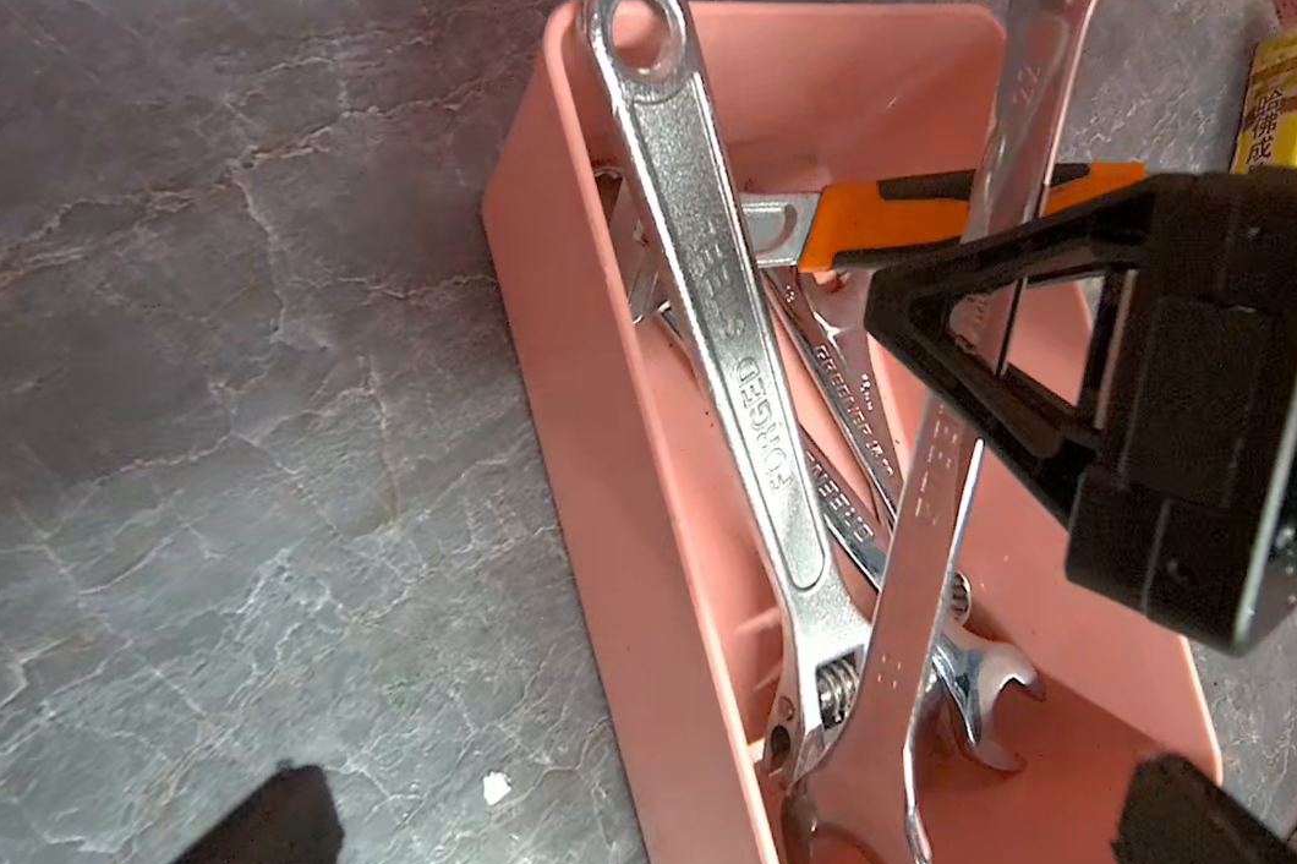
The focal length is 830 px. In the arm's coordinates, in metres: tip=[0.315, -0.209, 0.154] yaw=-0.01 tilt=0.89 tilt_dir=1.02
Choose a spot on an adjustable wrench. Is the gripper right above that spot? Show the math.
Adjustable wrench: at (710, 318)
Spot straight below the gripper: (433, 675)
Error right in the image ~ 0.041 m
Error up in the image ~ 0.078 m
Image right, in the arm's axes = (cos(yaw), sin(yaw)) = (cos(-0.01), sin(-0.01)) = (1.000, -0.010)
Image up, in the arm's axes = (-sin(yaw), cos(yaw)) = (0.010, 1.000)
Move = error right * image right + error up * image up = 0.041 * (1.000, -0.010) + 0.078 * (0.010, 1.000) = (0.042, 0.078) m
Target = tip + move = (0.315, -0.209) + (0.042, 0.078) = (0.357, -0.131) m
Distance to move = sqrt(0.042**2 + 0.078**2) = 0.089 m
Lined up (within 0.02 m)? 0.089 >= 0.02, so no
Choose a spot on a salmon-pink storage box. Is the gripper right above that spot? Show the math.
Salmon-pink storage box: at (620, 432)
Spot straight below the gripper: (433, 675)
Error right in the image ~ 0.018 m
Error up in the image ~ 0.051 m
Image right, in the arm's axes = (cos(yaw), sin(yaw)) = (cos(-0.01), sin(-0.01)) = (1.000, -0.010)
Image up, in the arm's axes = (-sin(yaw), cos(yaw)) = (0.010, 1.000)
Move = error right * image right + error up * image up = 0.018 * (1.000, -0.010) + 0.051 * (0.010, 1.000) = (0.019, 0.051) m
Target = tip + move = (0.315, -0.209) + (0.019, 0.051) = (0.334, -0.158) m
Distance to move = sqrt(0.019**2 + 0.051**2) = 0.054 m
Lined up (within 0.02 m)? 0.054 >= 0.02, so no
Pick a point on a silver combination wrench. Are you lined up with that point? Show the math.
Silver combination wrench: at (1027, 114)
Spot straight below the gripper: (433, 675)
Error right in the image ~ 0.088 m
Error up in the image ~ 0.116 m
Image right, in the arm's axes = (cos(yaw), sin(yaw)) = (cos(-0.01), sin(-0.01)) = (1.000, -0.010)
Image up, in the arm's axes = (-sin(yaw), cos(yaw)) = (0.010, 1.000)
Move = error right * image right + error up * image up = 0.088 * (1.000, -0.010) + 0.116 * (0.010, 1.000) = (0.089, 0.115) m
Target = tip + move = (0.315, -0.209) + (0.089, 0.115) = (0.404, -0.094) m
Distance to move = sqrt(0.089**2 + 0.115**2) = 0.145 m
Lined up (within 0.02 m)? 0.145 >= 0.02, so no
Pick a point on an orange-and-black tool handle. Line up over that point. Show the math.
Orange-and-black tool handle: at (914, 204)
Spot straight below the gripper: (433, 675)
Error right in the image ~ 0.105 m
Error up in the image ~ 0.118 m
Image right, in the arm's axes = (cos(yaw), sin(yaw)) = (cos(-0.01), sin(-0.01)) = (1.000, -0.010)
Image up, in the arm's axes = (-sin(yaw), cos(yaw)) = (0.010, 1.000)
Move = error right * image right + error up * image up = 0.105 * (1.000, -0.010) + 0.118 * (0.010, 1.000) = (0.106, 0.117) m
Target = tip + move = (0.315, -0.209) + (0.106, 0.117) = (0.421, -0.092) m
Distance to move = sqrt(0.106**2 + 0.117**2) = 0.158 m
Lined up before the move (within 0.02 m)? 0.158 >= 0.02, so no
